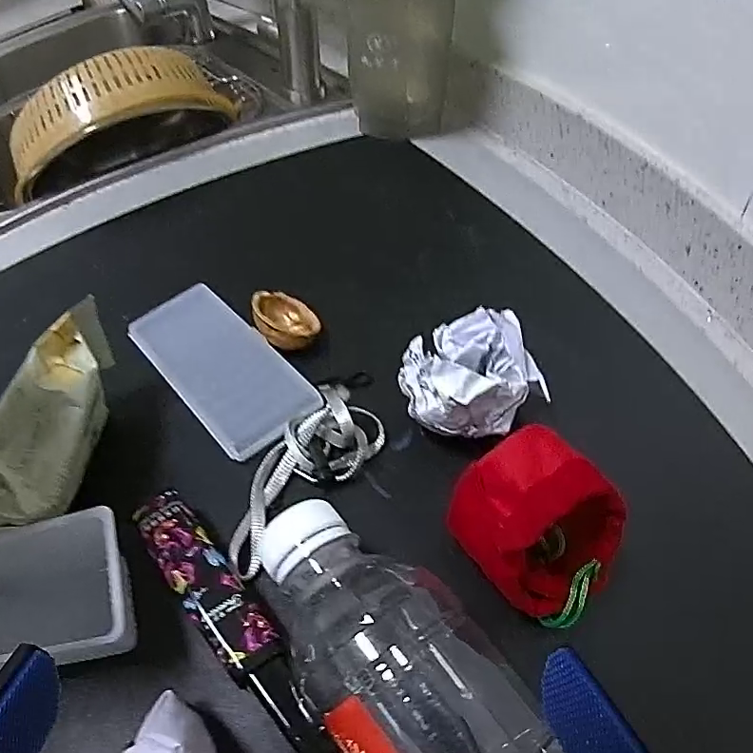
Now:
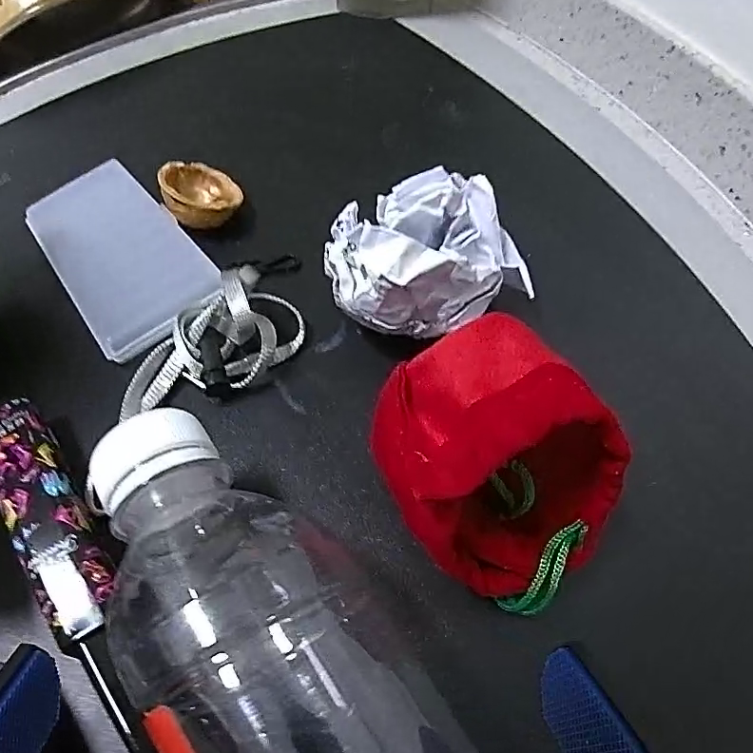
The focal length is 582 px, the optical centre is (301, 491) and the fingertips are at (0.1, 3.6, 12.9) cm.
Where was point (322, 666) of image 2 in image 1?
[449, 667]
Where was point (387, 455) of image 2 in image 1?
[464, 524]
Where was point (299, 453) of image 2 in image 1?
[390, 525]
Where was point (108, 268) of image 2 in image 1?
[219, 383]
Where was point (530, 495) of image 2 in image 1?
[562, 546]
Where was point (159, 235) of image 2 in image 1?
[257, 355]
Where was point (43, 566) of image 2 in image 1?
[215, 619]
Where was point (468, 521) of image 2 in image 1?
[525, 565]
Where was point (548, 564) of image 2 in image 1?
[575, 591]
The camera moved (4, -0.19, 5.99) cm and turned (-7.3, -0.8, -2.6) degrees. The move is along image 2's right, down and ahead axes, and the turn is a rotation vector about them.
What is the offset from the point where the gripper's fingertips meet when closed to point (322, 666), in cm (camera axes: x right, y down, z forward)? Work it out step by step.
Same point in image 1: (449, 667)
Lens distortion: too large to triangulate
Depth ≈ 10.0 cm
Right of the camera = (x - centre x) · depth / focal length = (322 - 301) · 10.0 / 582 = 0.4 cm
Down from the camera = (y - centre y) · depth / focal length = (666 - 491) · 10.0 / 582 = 3.0 cm
From the fingertips = (right, down, depth) - fingertips = (0.4, 3.0, 10.0) - (0.1, 3.6, 12.9) = (0.3, -0.6, -2.9) cm
Between the fingers? maybe
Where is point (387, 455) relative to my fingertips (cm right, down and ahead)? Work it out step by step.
Same point in image 1: (464, 524)
Lens distortion: small
Without the rotation = (464, 524) rotated by (7.3, 0.8, 2.6) degrees = (473, 457)
Disparity in x = 473 - 387 = 86 px
Pixels from centre = 473 - 301 = 172 px
Depth = (focal length · move right - pixels from centre · move ahead) / disparity = (582 · 4 - 172 · 5.99) / 86 = (2328 - 1030.28) / 86 = 1297.72 / 86 = 15.1 cm
Right of the camera = (x - centre x) · depth / focal length = (387 - 301) · 15.1 / 582 = 2.2 cm
Down from the camera = (y - centre y) · depth / focal length = (455 - 491) · 15.1 / 582 = -0.9 cm
From the fingertips = (right, down, depth) - fingertips = (2.2, -0.9, 15.1) - (0.1, 3.6, 12.9) = (2.1, -4.5, 2.2) cm
Between the fingers? no
